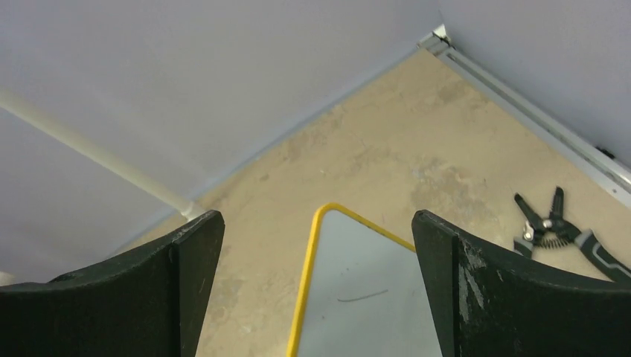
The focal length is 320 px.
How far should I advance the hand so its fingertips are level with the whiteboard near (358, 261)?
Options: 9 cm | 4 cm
4 cm
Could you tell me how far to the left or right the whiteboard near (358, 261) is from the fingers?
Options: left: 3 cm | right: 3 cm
right: 3 cm
